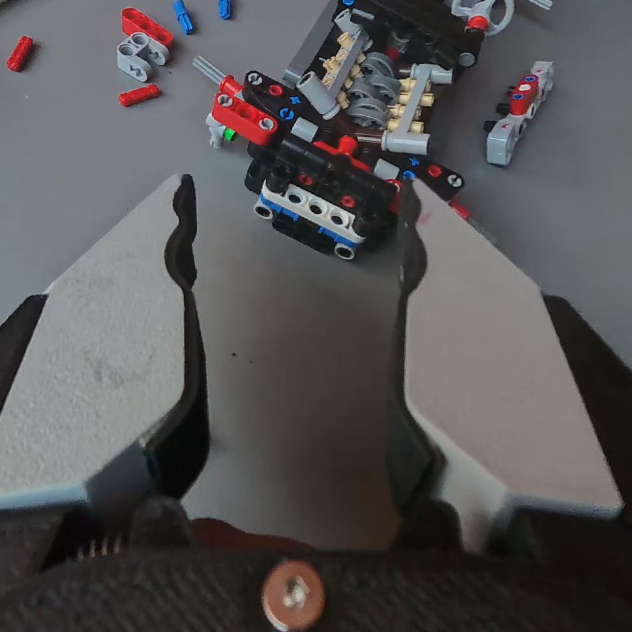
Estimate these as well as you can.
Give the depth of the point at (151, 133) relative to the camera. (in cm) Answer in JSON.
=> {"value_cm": 18}
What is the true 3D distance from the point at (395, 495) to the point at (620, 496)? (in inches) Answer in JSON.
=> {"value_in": 4}
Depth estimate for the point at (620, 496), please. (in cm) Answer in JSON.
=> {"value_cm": 7}
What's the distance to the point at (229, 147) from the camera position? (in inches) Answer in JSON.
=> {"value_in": 8}
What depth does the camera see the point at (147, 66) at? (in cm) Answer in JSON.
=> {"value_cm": 18}
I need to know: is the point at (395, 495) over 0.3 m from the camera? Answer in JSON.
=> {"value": false}
